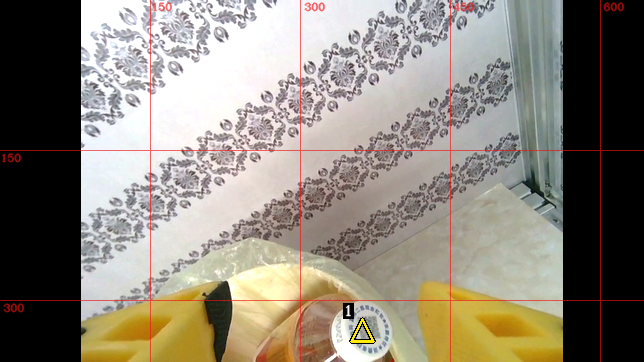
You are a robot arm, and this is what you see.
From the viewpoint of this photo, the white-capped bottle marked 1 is 159 mm away.
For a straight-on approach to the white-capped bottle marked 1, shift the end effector 21 mm to the right and 68 mm down.
